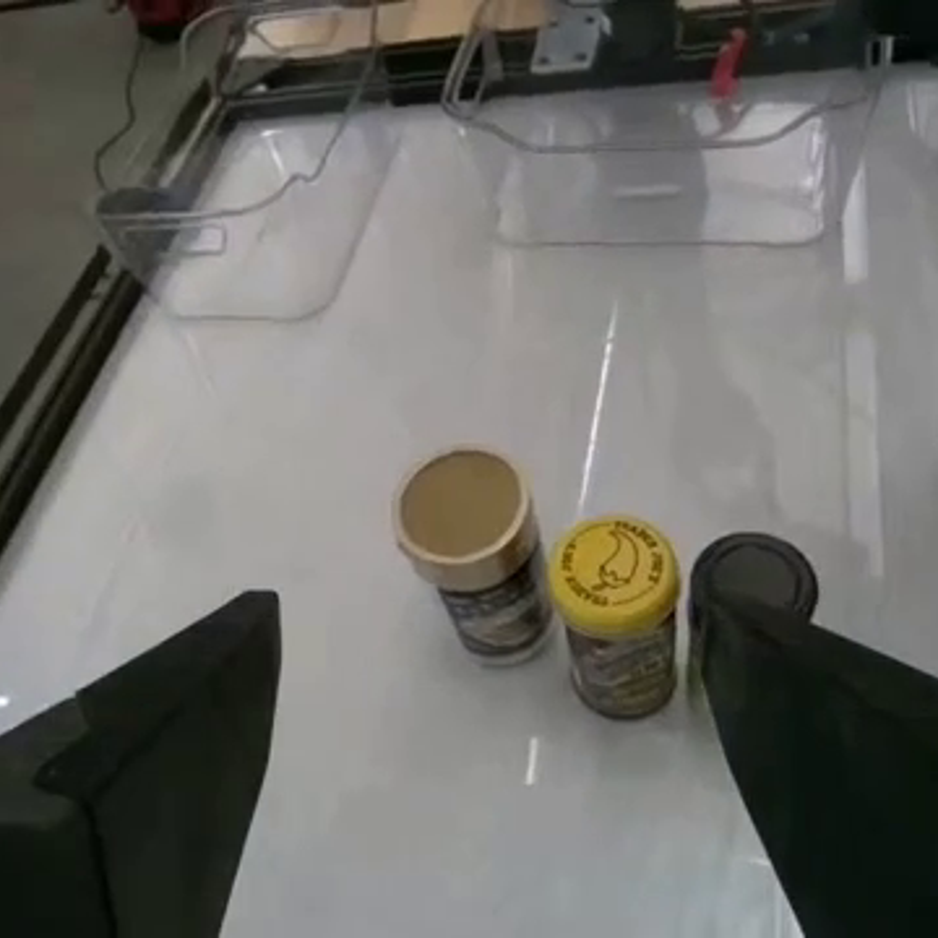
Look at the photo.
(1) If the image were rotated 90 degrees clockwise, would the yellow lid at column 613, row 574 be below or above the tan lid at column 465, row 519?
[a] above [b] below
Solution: [b] below
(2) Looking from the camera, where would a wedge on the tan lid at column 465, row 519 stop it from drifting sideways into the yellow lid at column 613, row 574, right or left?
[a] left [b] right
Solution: [b] right
